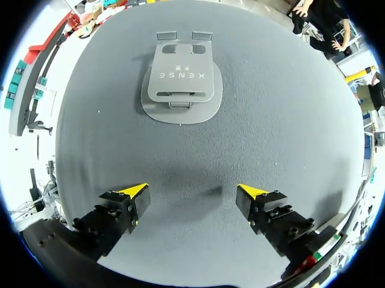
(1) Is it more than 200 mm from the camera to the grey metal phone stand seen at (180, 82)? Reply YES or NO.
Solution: NO
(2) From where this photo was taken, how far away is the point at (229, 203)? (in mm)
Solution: 118 mm
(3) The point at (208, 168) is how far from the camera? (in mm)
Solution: 119 mm
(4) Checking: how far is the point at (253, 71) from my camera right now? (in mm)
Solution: 125 mm
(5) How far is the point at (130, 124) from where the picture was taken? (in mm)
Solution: 116 mm
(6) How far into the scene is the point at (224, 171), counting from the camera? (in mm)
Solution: 119 mm
